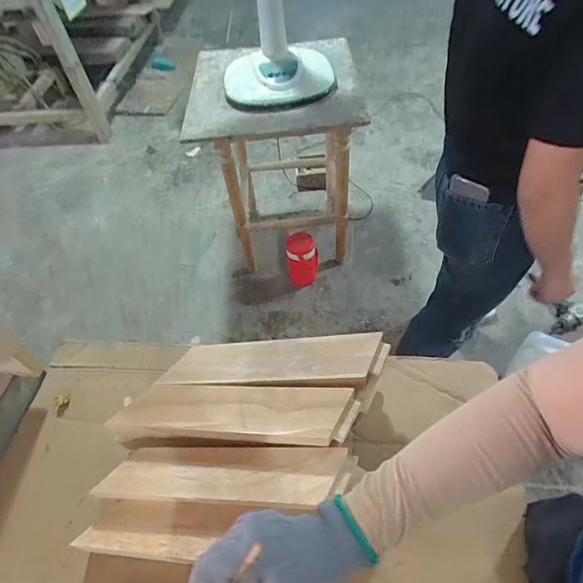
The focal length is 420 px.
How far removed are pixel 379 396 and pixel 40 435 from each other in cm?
52.4

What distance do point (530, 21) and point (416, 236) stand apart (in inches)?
54.13

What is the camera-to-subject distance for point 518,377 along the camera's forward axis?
0.349 meters

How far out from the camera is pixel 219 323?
1.693m

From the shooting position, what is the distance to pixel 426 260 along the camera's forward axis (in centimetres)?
169.4

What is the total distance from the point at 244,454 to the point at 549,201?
57.6cm

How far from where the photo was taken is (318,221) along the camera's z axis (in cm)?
161.2

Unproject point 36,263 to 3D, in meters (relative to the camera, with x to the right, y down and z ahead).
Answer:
(-1.261, -0.140, 2.066)

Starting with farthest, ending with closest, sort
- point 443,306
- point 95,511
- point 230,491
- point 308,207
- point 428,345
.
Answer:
point 308,207 → point 428,345 → point 443,306 → point 95,511 → point 230,491

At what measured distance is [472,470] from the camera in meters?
0.321

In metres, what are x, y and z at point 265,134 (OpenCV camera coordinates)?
(-0.073, -0.451, 1.200)

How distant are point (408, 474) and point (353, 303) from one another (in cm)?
130.8

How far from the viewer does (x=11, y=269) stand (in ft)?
6.881

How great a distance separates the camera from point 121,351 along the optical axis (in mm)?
715

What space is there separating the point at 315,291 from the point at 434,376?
1076 millimetres

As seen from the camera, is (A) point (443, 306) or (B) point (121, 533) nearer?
(B) point (121, 533)

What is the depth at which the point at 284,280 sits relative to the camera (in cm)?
174.7

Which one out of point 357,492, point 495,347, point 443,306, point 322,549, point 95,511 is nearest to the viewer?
point 322,549

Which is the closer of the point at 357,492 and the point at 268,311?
the point at 357,492

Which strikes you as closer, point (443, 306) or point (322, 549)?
point (322, 549)

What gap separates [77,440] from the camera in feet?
2.056

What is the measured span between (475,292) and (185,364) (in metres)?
0.639

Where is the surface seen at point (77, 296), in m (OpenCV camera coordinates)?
(-0.950, 0.023, 1.858)
